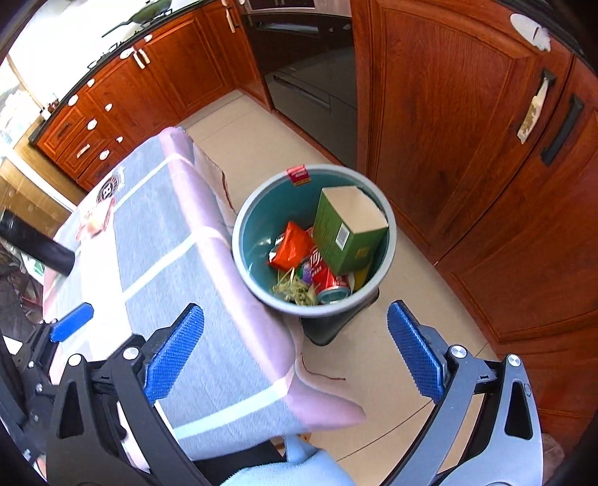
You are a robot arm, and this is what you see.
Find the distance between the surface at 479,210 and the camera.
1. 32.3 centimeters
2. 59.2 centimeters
1. 32.3 centimeters
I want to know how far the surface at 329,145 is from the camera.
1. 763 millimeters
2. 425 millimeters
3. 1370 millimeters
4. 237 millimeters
1. 763 millimeters
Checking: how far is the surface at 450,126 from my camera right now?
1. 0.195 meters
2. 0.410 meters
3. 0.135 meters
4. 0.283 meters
4. 0.283 meters
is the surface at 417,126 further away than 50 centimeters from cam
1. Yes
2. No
2. No
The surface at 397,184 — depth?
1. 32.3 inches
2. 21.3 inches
2. 21.3 inches
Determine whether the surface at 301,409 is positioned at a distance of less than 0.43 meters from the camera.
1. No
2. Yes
2. Yes
